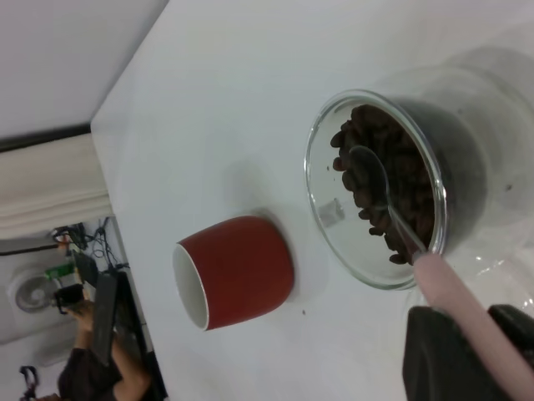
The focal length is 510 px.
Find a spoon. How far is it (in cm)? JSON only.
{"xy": [503, 363], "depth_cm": 10.3}
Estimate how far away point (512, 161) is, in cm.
24.1
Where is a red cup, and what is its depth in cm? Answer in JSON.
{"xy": [234, 276], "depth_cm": 41.8}
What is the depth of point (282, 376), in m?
0.532
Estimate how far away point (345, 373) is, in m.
0.421
